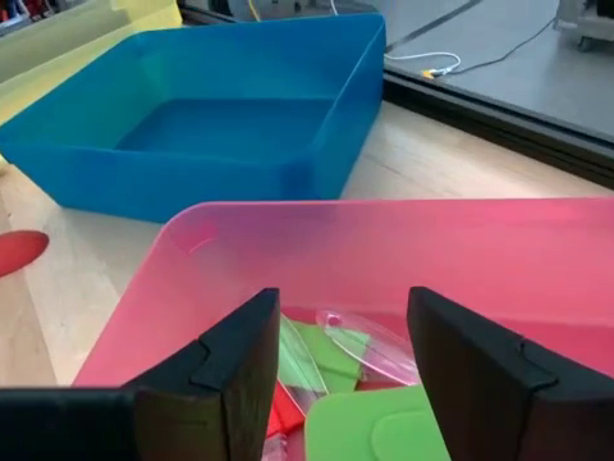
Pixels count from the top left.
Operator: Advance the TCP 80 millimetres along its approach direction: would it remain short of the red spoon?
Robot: Yes
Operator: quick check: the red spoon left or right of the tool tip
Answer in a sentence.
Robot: Relative to my fingers, the red spoon is on my left.
